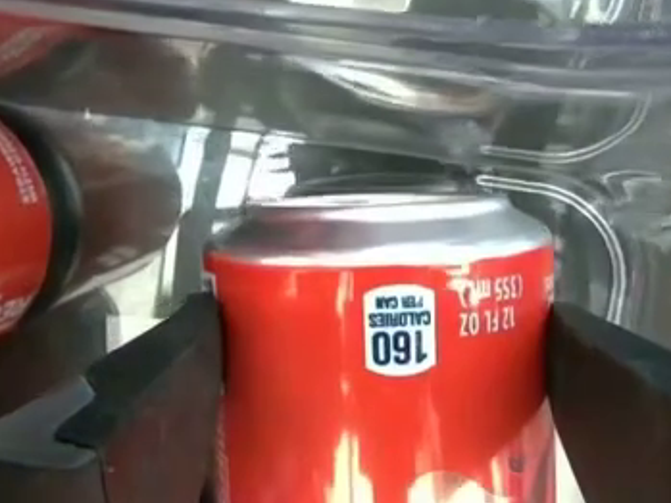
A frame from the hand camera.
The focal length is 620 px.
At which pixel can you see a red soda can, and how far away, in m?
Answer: x=381, y=411, 0.086m
